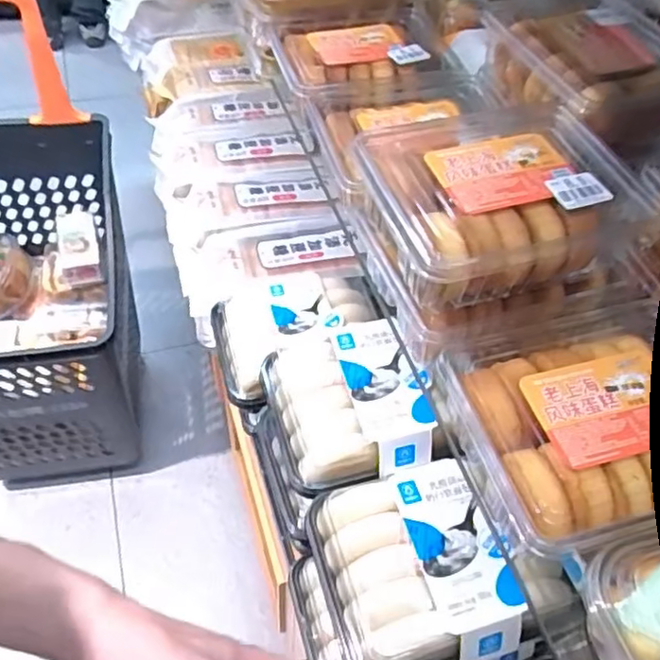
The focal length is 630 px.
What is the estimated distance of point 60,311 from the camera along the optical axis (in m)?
1.219

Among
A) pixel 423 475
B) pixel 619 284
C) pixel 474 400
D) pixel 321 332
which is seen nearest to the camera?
pixel 474 400

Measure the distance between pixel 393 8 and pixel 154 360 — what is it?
105.2cm

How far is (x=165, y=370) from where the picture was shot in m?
1.534

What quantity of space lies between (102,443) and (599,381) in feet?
3.375

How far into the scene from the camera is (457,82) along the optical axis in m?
0.634

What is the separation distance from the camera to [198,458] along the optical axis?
1.379 m

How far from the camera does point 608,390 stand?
0.411 metres

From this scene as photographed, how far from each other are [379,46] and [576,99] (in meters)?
0.243

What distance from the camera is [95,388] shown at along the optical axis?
1.120m

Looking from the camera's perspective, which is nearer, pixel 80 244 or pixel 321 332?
pixel 321 332

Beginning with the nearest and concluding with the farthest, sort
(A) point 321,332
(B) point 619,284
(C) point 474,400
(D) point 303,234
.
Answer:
(C) point 474,400, (B) point 619,284, (A) point 321,332, (D) point 303,234

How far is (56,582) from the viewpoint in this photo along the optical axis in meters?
0.287

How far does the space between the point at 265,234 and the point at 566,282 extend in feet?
1.565

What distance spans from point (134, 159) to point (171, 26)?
0.770 m

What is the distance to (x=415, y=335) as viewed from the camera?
456 mm

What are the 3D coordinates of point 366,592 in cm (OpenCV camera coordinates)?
(2.8, 20.3, 49.0)

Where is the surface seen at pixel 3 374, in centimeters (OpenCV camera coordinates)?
(-51.3, 7.1, 99.2)

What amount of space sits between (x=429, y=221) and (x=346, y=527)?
259mm

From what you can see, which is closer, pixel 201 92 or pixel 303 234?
pixel 303 234

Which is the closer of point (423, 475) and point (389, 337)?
point (423, 475)

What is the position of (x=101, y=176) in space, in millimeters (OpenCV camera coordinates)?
(-422, -284, 1167)

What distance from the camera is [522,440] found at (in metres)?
0.406
